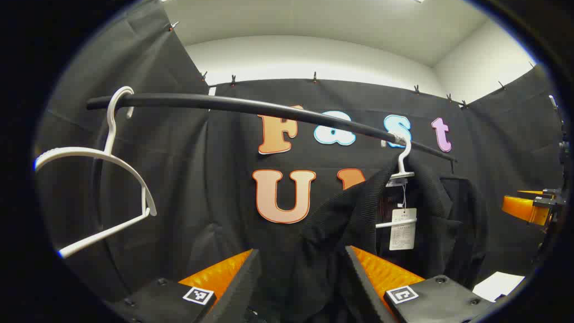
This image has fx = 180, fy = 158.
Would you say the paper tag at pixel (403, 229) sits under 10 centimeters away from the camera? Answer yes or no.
No.
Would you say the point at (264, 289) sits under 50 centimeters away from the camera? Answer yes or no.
No.
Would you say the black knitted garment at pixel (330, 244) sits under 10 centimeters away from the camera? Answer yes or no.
No.
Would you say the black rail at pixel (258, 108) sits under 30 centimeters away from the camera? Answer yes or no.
Yes.
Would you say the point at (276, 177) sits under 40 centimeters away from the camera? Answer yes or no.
No.
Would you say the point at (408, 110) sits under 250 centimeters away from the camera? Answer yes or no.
Yes.
